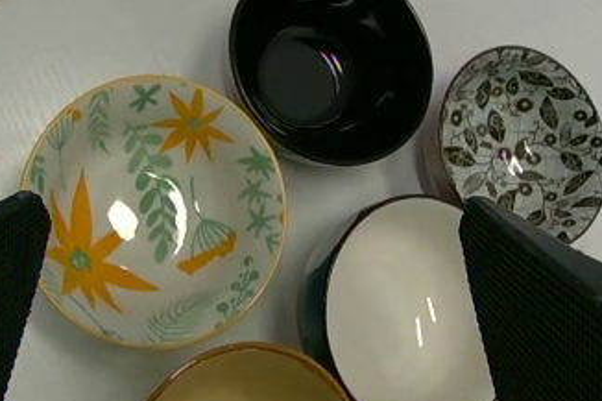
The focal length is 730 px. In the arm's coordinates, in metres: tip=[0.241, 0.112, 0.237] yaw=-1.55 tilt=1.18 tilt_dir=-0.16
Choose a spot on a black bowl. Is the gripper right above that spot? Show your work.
Black bowl: pixel (329, 48)
Where the gripper would land: (90, 267)
Offset right in the picture ≈ 0.123 m
Offset up in the picture ≈ 0.126 m
Picture right, in the arm's axes = (cos(yaw), sin(yaw)) = (cos(-1.55), sin(-1.55)) = (0.021, -1.000)
Picture up, in the arm's axes = (-sin(yaw), cos(yaw)) = (1.000, 0.021)
Move = offset right × picture right + offset up × picture up = 0.123 × (0.021, -1.000) + 0.126 × (1.000, 0.021) = (0.129, -0.120) m
Goal = tip + move = (0.241, 0.112) + (0.129, -0.120) = (0.370, -0.008) m
Distance to move = √(0.129² + (-0.120)²) = 0.176 m
Lined up (within 0.02 m)? 0.176 ≥ 0.02, so no
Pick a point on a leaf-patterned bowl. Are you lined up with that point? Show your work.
Leaf-patterned bowl: pixel (157, 178)
Where the gripper would land: (90, 267)
Offset right in the picture ≈ 0.031 m
Offset up in the picture ≈ 0.046 m
Picture right, in the arm's axes = (cos(yaw), sin(yaw)) = (cos(-1.55), sin(-1.55)) = (0.021, -1.000)
Picture up, in the arm's axes = (-sin(yaw), cos(yaw)) = (1.000, 0.021)
Move = offset right × picture right + offset up × picture up = 0.031 × (0.021, -1.000) + 0.046 × (1.000, 0.021) = (0.047, -0.030) m
Goal = tip + move = (0.241, 0.112) + (0.047, -0.030) = (0.288, 0.082) m
Distance to move = √(0.047² + (-0.030)²) = 0.056 m
Lined up (within 0.02 m)? 0.056 ≥ 0.02, so no
